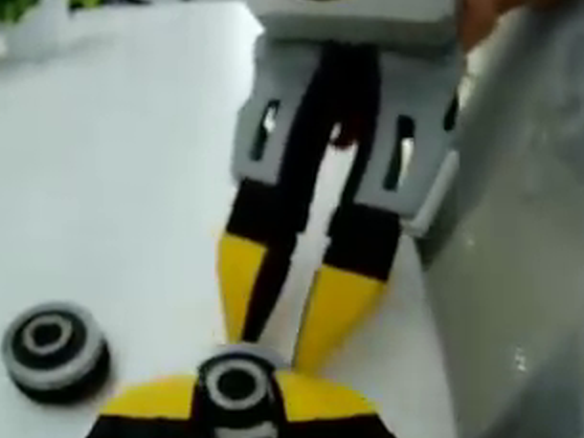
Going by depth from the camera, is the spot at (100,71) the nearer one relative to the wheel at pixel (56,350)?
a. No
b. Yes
a
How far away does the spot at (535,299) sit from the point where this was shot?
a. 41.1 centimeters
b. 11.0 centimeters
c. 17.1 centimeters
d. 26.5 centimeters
c
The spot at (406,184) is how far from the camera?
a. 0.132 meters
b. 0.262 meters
a
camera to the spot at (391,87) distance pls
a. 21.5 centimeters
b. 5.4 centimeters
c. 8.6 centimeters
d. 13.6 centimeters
d
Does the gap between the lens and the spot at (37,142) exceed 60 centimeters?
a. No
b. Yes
a
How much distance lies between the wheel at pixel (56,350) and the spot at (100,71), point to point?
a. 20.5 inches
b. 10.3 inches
a
